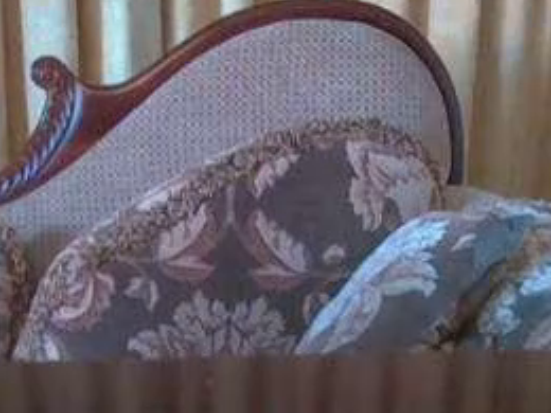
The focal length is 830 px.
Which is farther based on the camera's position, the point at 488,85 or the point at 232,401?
the point at 488,85

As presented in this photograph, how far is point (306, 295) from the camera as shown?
4.564 ft

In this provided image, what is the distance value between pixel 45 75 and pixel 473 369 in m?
1.300

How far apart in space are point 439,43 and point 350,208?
972 mm

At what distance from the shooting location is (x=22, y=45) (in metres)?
2.080

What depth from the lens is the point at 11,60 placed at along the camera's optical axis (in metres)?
2.086

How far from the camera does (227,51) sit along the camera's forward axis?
162.4 centimetres

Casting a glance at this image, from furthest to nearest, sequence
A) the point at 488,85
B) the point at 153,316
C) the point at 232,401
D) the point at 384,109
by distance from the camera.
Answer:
the point at 488,85, the point at 384,109, the point at 153,316, the point at 232,401

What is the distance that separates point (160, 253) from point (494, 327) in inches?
22.27

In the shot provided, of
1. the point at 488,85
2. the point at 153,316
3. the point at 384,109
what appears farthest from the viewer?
the point at 488,85

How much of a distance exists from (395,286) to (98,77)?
1217mm

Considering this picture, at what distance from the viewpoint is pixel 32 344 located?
1.363 m

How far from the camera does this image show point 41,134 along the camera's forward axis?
1.620 metres

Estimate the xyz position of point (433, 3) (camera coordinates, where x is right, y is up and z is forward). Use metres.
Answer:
(0.399, 0.514, 2.236)

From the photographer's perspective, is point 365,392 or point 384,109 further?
point 384,109

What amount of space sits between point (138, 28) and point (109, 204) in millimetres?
685

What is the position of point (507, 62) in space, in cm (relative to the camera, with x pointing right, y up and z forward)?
(60.5, 37.1, 229.0)

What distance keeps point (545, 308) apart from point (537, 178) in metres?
1.381

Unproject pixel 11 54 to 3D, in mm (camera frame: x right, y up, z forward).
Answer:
(-661, 379, 2082)

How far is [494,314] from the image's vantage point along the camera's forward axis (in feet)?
3.648

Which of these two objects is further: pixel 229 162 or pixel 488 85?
pixel 488 85

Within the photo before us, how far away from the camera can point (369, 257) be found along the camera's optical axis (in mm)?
1329

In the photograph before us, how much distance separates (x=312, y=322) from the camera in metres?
1.381
